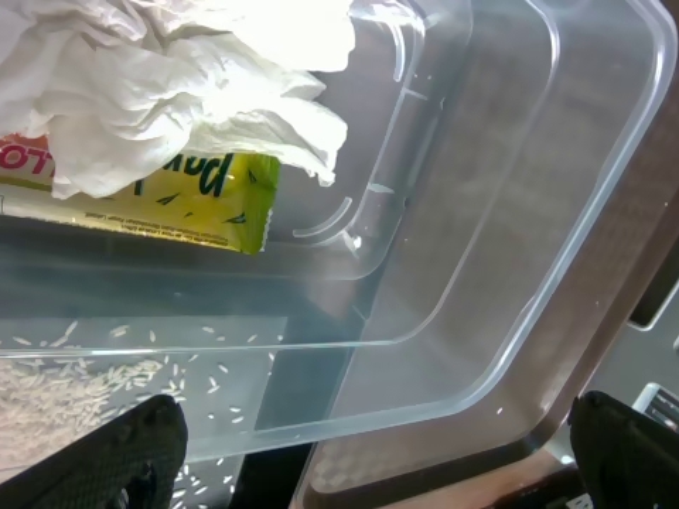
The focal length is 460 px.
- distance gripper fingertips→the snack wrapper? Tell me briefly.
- Looks like 9 centimetres.
